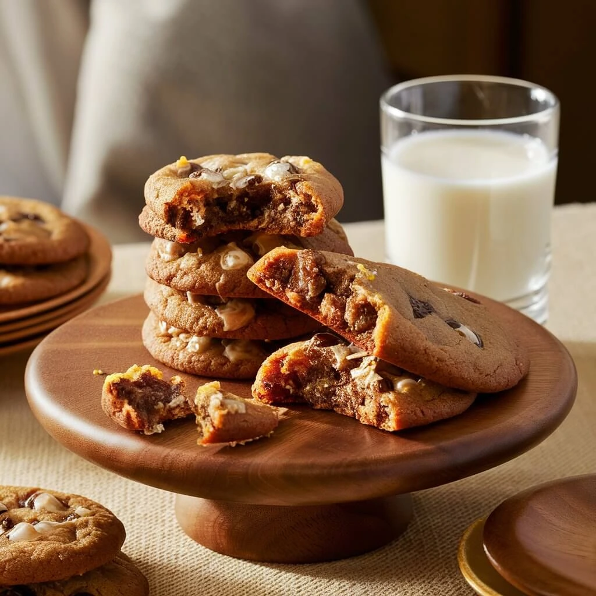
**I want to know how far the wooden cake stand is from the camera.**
Approx. 526 mm

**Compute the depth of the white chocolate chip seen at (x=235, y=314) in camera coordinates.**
Approx. 595 mm

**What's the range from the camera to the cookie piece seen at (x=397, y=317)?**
Approx. 537 mm

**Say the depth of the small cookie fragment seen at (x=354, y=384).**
Approx. 558 mm

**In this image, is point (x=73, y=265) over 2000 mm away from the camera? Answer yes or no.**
No

